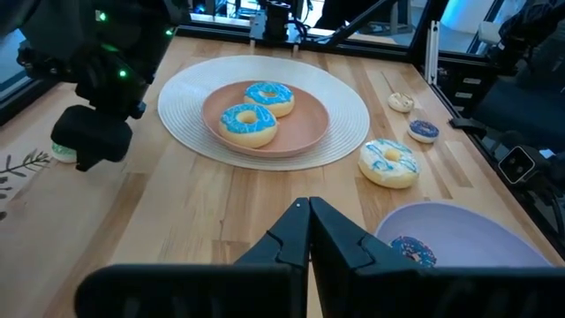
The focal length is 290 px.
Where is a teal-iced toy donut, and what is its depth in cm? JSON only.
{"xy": [267, 94], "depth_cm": 46.7}
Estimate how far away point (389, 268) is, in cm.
5.7
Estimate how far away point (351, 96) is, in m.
0.56
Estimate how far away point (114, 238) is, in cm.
28.5
